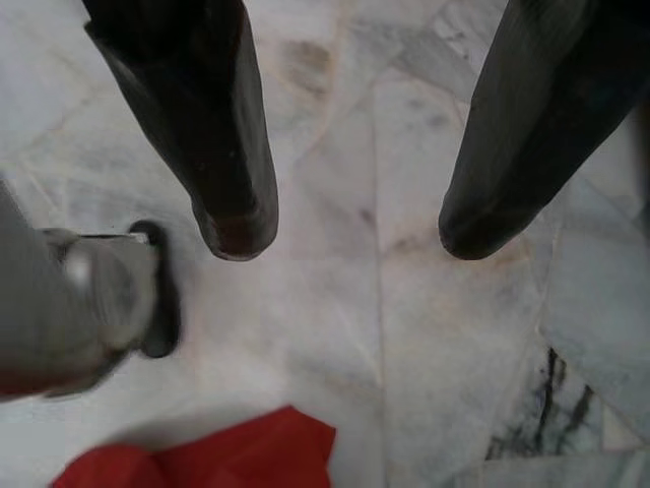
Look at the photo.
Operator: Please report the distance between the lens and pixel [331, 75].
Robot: I'd estimate 26.2 inches.
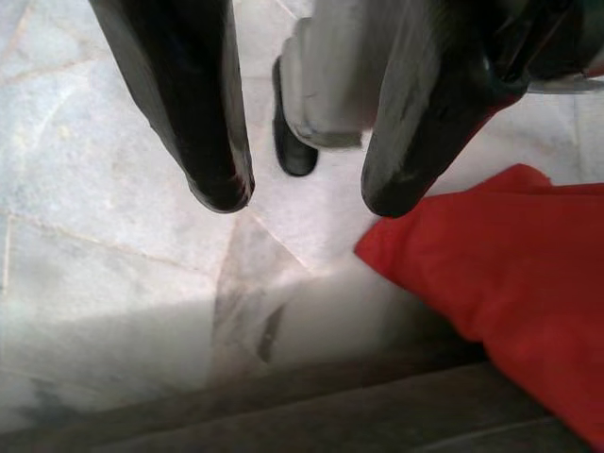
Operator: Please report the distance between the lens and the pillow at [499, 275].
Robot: I'd estimate 14.4 inches.
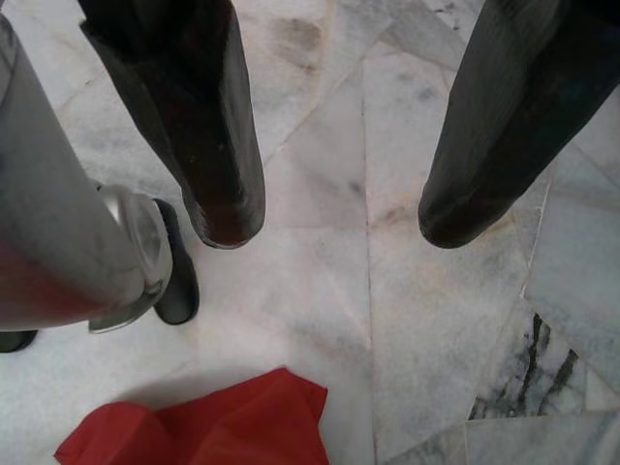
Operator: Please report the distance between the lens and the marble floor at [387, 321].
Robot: I'd estimate 23.5 inches.
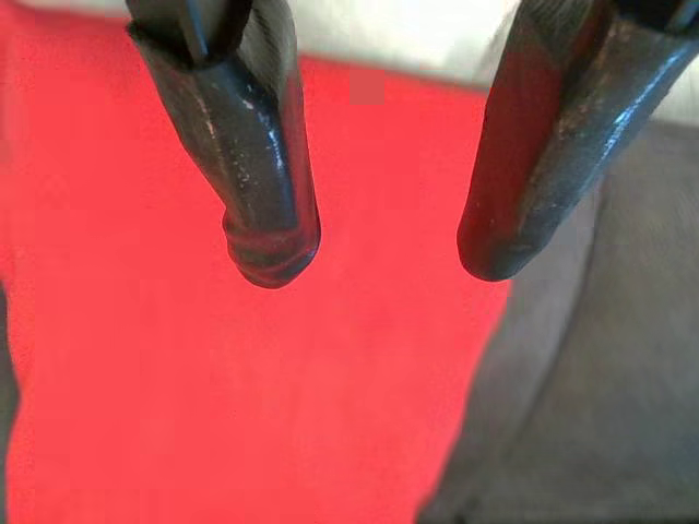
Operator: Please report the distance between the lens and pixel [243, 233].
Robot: I'd estimate 2.9 inches.
